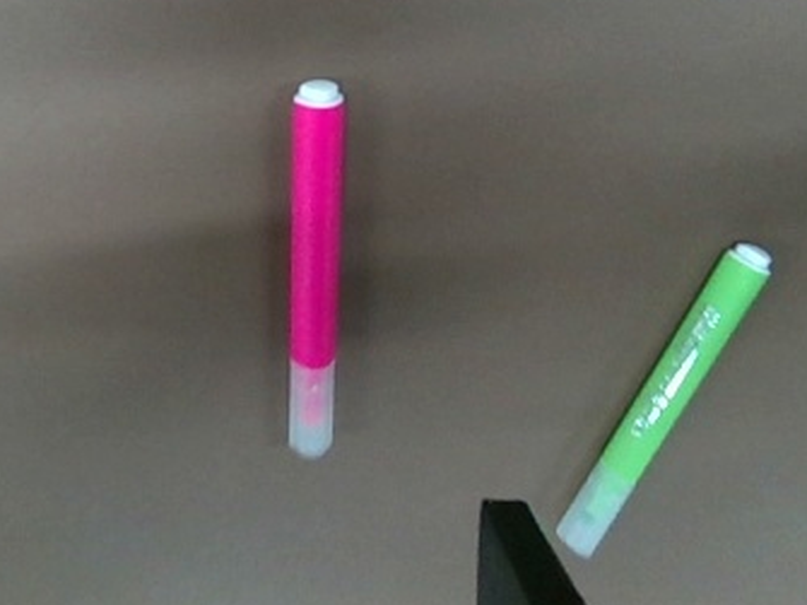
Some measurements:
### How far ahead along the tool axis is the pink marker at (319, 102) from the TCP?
5.2 inches

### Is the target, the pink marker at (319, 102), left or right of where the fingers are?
right

